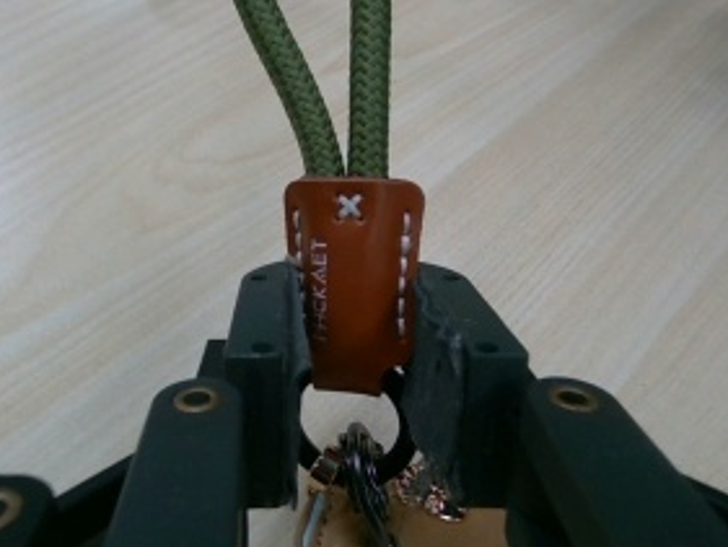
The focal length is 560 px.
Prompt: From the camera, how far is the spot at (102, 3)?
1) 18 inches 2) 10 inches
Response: 2) 10 inches

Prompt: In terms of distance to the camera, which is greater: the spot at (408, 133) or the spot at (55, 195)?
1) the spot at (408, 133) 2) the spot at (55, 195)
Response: 1) the spot at (408, 133)

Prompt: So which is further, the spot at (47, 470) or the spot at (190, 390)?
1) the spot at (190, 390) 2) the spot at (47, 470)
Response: 2) the spot at (47, 470)

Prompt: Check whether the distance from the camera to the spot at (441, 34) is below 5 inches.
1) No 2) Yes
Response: 1) No

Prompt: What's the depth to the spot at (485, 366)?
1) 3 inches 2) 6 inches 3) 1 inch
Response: 1) 3 inches

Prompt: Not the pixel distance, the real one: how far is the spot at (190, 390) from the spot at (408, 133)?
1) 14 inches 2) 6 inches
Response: 2) 6 inches

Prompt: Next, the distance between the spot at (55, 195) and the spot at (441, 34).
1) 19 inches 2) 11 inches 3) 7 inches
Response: 3) 7 inches

